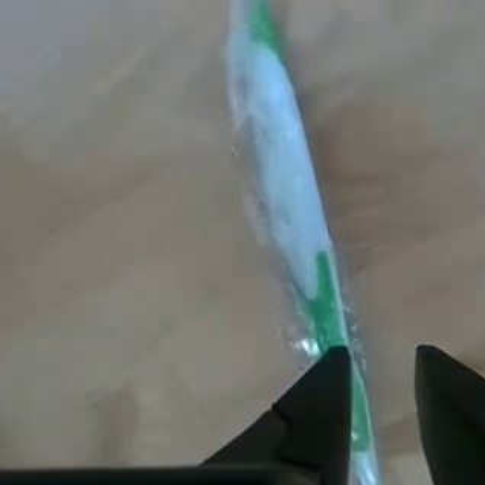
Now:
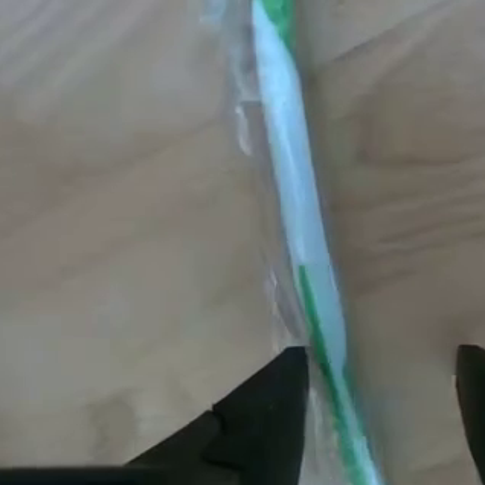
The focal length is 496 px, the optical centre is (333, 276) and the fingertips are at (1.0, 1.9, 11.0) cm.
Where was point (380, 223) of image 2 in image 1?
[342, 228]
